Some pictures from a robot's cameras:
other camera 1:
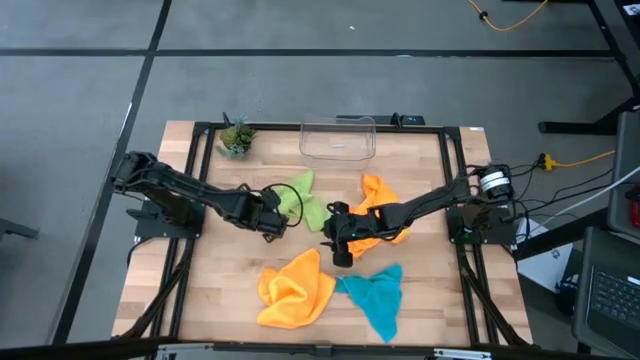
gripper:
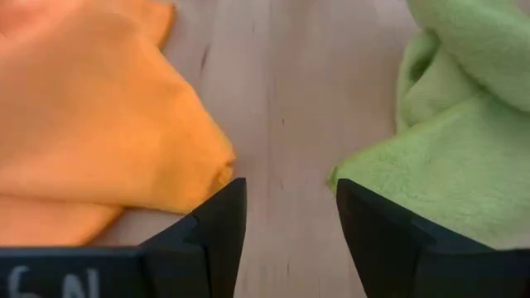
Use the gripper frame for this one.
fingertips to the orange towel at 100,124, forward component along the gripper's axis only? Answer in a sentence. It's 0.059m.
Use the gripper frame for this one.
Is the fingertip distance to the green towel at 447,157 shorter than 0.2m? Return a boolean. True
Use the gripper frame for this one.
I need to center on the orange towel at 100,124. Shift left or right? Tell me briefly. Left, no doubt.
